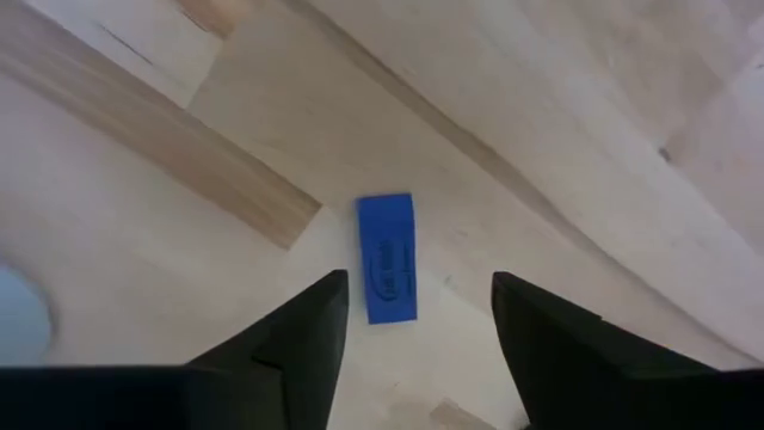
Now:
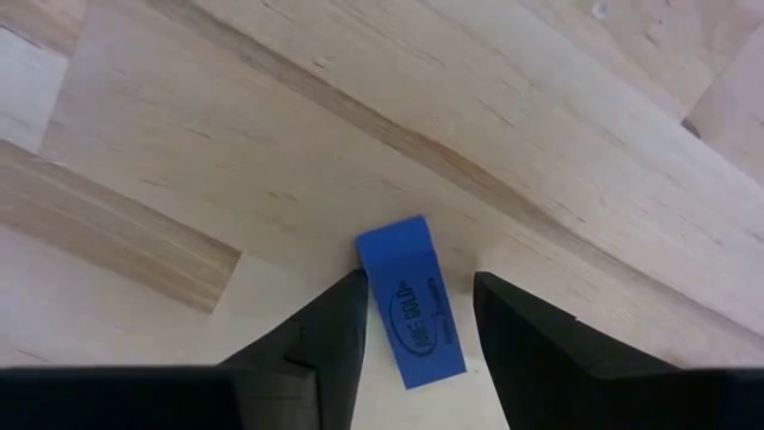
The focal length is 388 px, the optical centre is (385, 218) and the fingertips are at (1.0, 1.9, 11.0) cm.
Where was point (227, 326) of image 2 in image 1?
[297, 263]
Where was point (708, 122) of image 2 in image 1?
[679, 152]
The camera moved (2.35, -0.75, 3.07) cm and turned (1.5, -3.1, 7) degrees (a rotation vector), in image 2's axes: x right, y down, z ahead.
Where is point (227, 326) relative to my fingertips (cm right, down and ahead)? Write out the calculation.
Match in image 1: (297, 263)
Lens distortion: small
Without the rotation = (297, 263) rotated by (-1.5, 3.1, -7) degrees = (325, 282)
Disparity in x = 325 - 227 = 98 px
Pixels from centre = 325 - 385 = -60 px
Depth = (focal length * move right - pixels from centre * move ahead) / disparity = (388 * 2.35 - (-60) * 3.07) / 98 = (911.8 - (-184.2)) / 98 = 1096 / 98 = 11.2 cm
Right of the camera = (x - centre x) * depth / focal length = (227 - 385) * 11.2 / 388 = -4.6 cm
Down from the camera = (y - centre y) * depth / focal length = (326 - 218) * 11.2 / 388 = 3.1 cm
From the fingertips = (right, down, depth) - fingertips = (-4.6, 3.1, 11.2) - (1.0, 1.9, 11.0) = (-5.6, 1.2, 0.2) cm
Would closing now pinch that exact spot? no
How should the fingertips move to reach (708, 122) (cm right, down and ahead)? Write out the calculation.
Match in image 1: (679, 152)
Lens distortion: small
Without the rotation = (679, 152) rotated by (-1.5, 3.1, -7) degrees = (701, 122)
Disparity in x = 701 - 708 = -7 px, too small to triangulate
Estimated depth ≈ 10.1 cm
Right of the camera = (x - centre x) * depth / focal length = (708 - 385) * 10.1 / 388 = 8.4 cm
Down from the camera = (y - centre y) * depth / focal length = (122 - 218) * 10.1 / 388 = -2.5 cm
From the fingertips = (right, down, depth) - fingertips = (8.4, -2.5, 10.1) - (1.0, 1.9, 11.0) = (7.4, -4.4, -0.9) cm
Would closing now pinch that exact spot? no
